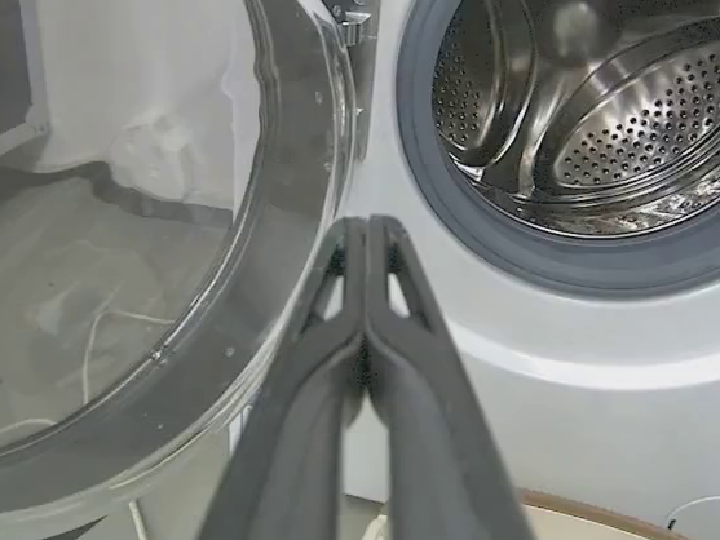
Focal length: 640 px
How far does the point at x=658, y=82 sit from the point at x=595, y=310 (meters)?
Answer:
0.415 m.
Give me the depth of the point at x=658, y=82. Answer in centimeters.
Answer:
78.6 cm.
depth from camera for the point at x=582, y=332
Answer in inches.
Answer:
21.8 in.
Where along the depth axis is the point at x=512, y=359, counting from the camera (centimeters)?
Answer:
57.3 cm.
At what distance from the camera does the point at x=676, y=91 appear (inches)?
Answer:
30.9 in.
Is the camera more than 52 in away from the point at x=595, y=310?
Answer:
Nope.
